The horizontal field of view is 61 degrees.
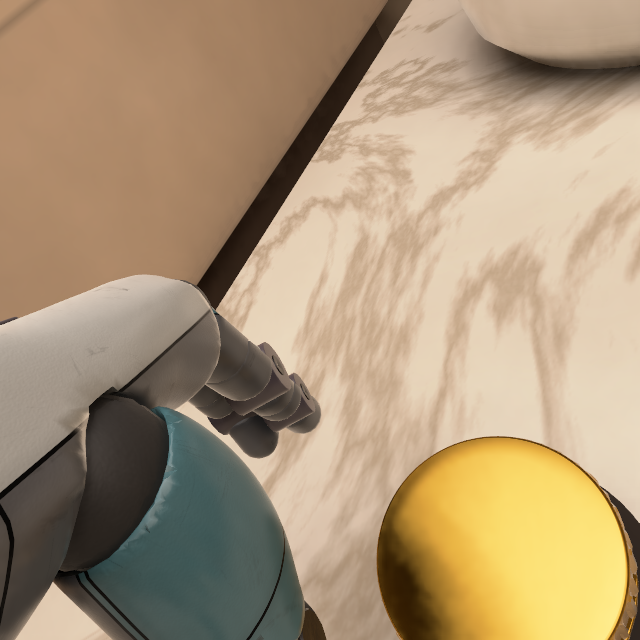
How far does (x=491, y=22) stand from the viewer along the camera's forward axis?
20.78 inches

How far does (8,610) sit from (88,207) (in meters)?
0.526

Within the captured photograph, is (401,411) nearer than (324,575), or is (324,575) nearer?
(324,575)

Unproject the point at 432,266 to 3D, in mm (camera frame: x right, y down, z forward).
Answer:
(95, -45, 455)

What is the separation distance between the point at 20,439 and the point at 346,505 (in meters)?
0.301

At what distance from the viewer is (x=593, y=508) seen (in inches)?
6.20

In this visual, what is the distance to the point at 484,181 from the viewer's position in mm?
492

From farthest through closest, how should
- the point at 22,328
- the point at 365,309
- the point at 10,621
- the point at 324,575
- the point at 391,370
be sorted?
1. the point at 365,309
2. the point at 391,370
3. the point at 324,575
4. the point at 22,328
5. the point at 10,621

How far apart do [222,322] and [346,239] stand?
38.9 centimetres

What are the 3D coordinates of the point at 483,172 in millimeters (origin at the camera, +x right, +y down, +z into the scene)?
(152, -137, 501)

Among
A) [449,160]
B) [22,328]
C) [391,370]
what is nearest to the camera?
[22,328]

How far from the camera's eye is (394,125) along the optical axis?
2.120ft

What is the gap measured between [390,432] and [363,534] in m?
0.070

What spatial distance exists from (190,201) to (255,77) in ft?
0.672

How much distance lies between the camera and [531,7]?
1.539 feet

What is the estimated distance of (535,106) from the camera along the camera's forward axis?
525 mm

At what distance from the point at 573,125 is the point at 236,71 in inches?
16.25

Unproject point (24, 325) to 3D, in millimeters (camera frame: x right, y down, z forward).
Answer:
(-52, 1, 95)

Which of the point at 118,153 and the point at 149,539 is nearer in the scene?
the point at 149,539

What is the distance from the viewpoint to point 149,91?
58.7 cm

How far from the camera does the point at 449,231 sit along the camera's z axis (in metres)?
0.473

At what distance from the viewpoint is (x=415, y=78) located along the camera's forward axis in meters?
0.698

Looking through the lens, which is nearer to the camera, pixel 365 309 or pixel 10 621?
pixel 10 621
